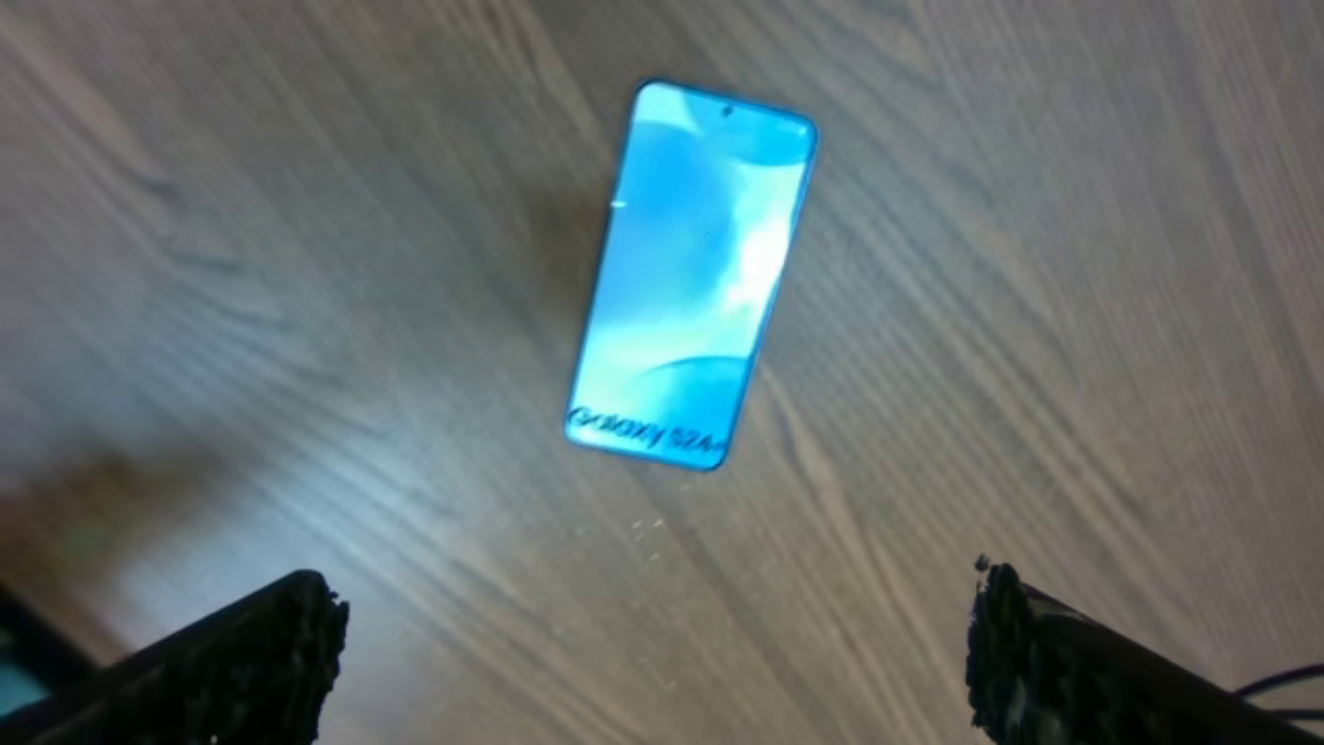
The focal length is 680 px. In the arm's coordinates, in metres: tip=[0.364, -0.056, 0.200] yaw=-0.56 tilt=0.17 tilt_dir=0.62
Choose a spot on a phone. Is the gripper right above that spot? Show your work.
Phone: at (718, 152)
Spot straight below the gripper: (631, 312)
Gap right in the picture ~ 0.035 m
Gap up in the picture ~ 0.066 m
Picture right, in the arm's axes = (cos(yaw), sin(yaw)) = (cos(-0.56), sin(-0.56)) = (0.847, -0.531)
Picture up, in the arm's axes = (-sin(yaw), cos(yaw)) = (0.531, 0.847)
Move = gap right * picture right + gap up * picture up = 0.035 * (0.847, -0.531) + 0.066 * (0.531, 0.847) = (0.065, 0.037) m
Target = tip + move = (0.364, -0.056) + (0.065, 0.037) = (0.429, -0.019) m
Distance to move = sqrt(0.065**2 + 0.037**2) = 0.075 m
Lined up (within 0.02 m)? 0.075 >= 0.02, so no
